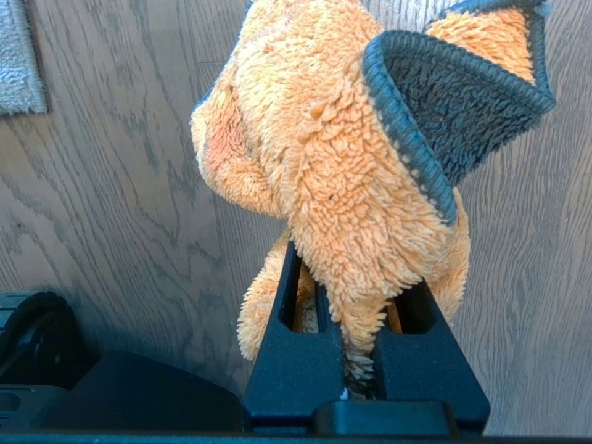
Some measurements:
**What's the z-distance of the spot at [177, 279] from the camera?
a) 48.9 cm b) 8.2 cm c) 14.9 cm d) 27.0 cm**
a

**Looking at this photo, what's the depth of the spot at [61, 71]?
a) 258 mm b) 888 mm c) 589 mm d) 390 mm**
d

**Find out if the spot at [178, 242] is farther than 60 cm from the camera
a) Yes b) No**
b

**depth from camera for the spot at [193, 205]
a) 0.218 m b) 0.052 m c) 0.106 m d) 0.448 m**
d

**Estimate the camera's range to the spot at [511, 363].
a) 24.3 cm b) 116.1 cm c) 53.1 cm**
c

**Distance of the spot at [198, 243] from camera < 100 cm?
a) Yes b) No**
a

